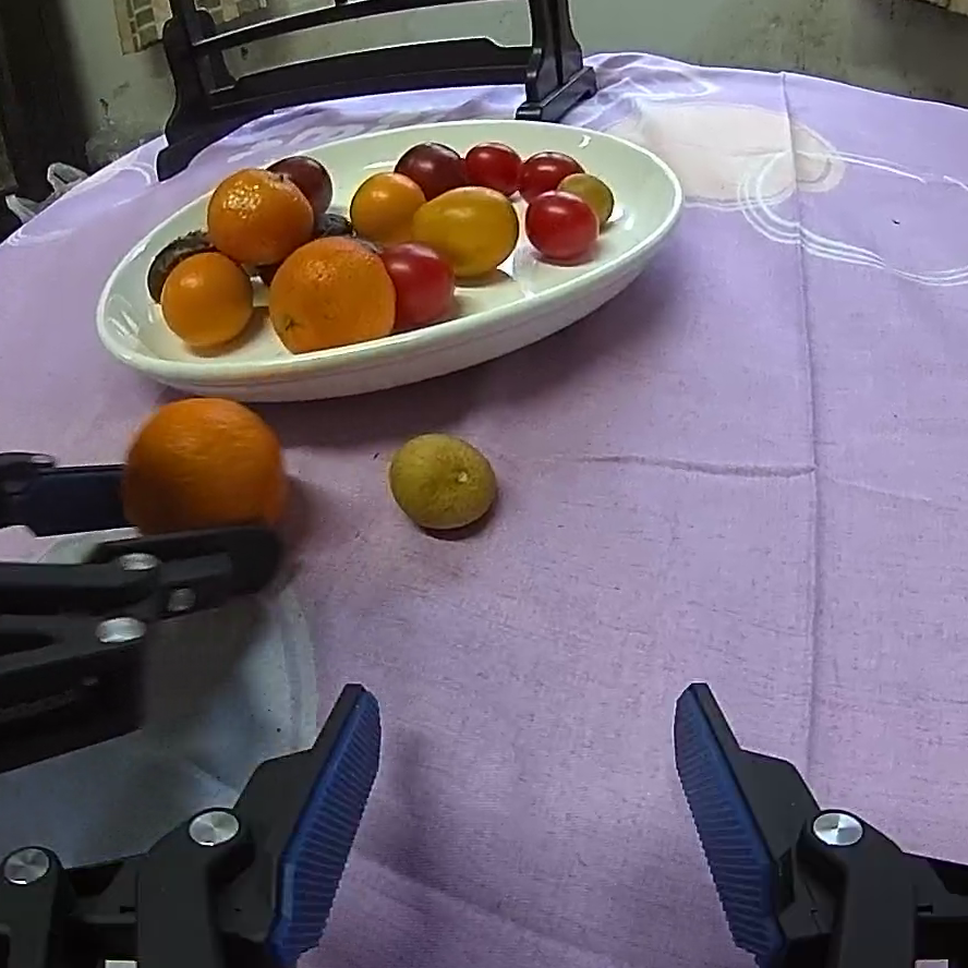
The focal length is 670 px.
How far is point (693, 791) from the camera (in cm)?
10.5
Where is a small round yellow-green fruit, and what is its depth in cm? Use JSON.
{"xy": [443, 481], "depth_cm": 16.9}
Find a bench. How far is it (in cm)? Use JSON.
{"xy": [906, 549], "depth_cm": 16.0}
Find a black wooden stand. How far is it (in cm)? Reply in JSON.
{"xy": [552, 9], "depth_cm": 35.9}
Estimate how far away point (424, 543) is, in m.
0.179
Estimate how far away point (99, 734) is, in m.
0.088
